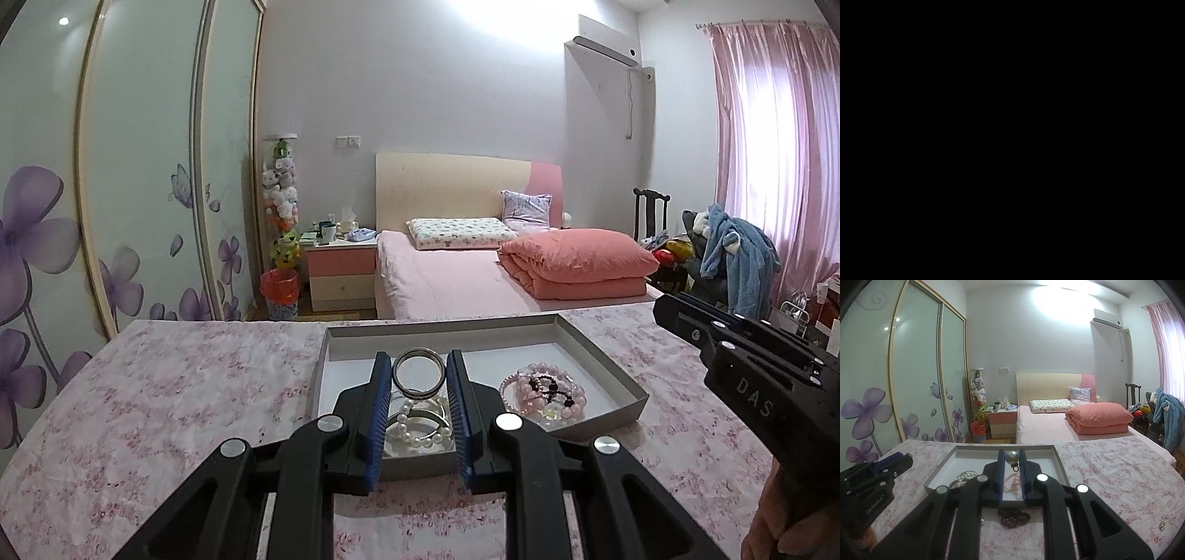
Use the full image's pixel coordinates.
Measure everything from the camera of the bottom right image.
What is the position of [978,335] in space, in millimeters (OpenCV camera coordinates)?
(-618, -1566, 2011)

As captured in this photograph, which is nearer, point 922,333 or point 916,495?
point 916,495

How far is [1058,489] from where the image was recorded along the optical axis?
0.065 metres

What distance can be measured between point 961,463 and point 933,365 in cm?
141.8

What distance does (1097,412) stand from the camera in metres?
1.091

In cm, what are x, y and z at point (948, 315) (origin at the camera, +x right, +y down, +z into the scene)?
(-93.6, -153.6, 130.0)

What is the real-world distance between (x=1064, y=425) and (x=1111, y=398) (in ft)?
5.772

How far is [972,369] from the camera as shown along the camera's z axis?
2147 millimetres

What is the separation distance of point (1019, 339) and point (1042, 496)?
8.007 ft

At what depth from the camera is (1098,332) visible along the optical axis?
1.802 meters

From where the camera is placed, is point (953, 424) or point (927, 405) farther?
point (953, 424)

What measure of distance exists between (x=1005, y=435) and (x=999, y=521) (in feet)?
6.494

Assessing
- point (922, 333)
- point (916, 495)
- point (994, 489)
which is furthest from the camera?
point (922, 333)

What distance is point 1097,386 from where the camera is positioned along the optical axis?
7.031 feet

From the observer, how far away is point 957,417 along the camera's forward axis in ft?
6.199

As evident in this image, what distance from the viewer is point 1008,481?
30.1cm

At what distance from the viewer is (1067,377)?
2.098 metres
